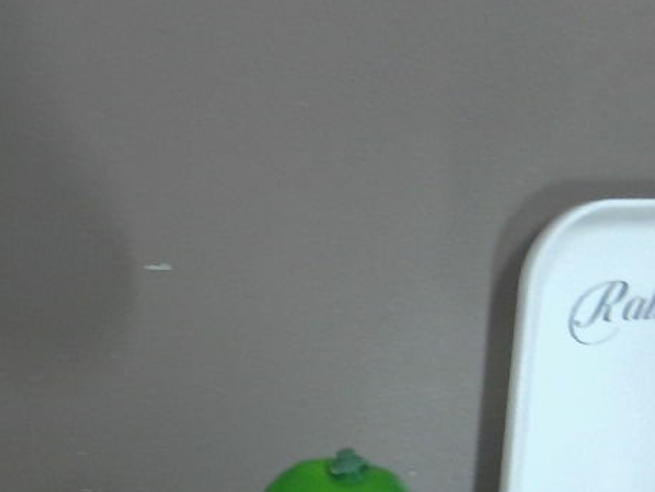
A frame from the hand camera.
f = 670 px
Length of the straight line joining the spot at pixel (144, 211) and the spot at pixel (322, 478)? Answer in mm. 130 millimetres or so.
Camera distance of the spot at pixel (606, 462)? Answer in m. Roughly 0.308 metres.
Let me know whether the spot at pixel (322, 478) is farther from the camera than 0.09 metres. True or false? True.
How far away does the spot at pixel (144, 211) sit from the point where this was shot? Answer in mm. It's 236 millimetres away.
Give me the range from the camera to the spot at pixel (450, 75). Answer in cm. Roughly 26.1 centimetres.
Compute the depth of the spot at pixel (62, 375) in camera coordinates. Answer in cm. About 23.5 centimetres.
